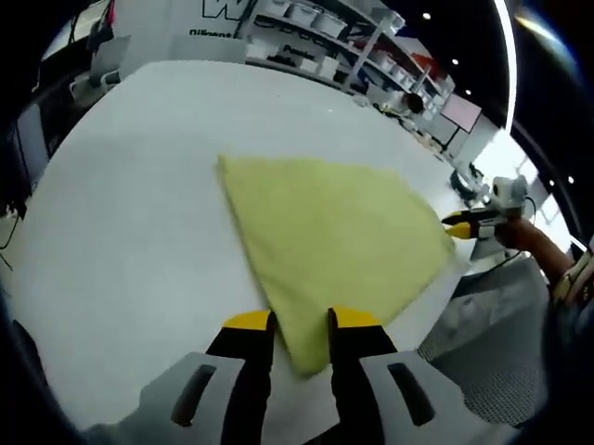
Is the yellow cloth seen at column 334, row 241 set back farther from the camera than pixel column 297, row 326? (yes/no)
Answer: Yes.
Is pixel column 373, row 302 farther from the camera than pixel column 302, row 299? (yes/no)
Answer: Yes.
Pixel column 321, row 352 to the yellow cloth seen at column 334, row 241, how far, in centimeters? No need to be exact. Write numbers in words.
Answer: Eleven centimetres.
For pixel column 276, row 134 and pixel column 445, row 294, which is farther from the camera?
Answer: Pixel column 276, row 134.
the depth at pixel column 321, row 352, in centimeters? No need to be exact. Write numbers in words.
Answer: Twelve centimetres.
What is the true 3D distance from pixel column 445, row 294 to pixel column 373, row 302, in centimeters? No need to be exact. Write numbers in words.
Answer: Sixteen centimetres.
Report the depth value at pixel column 437, row 133. Use centimeters. No need to be exact. Write numbers in words.
Answer: Three hundred thirty-one centimetres.
How distant is pixel column 437, row 133 from pixel column 302, row 299, in centimeters? No need to be exact. Write numbers in words.
Answer: Four hundred eighty-six centimetres.
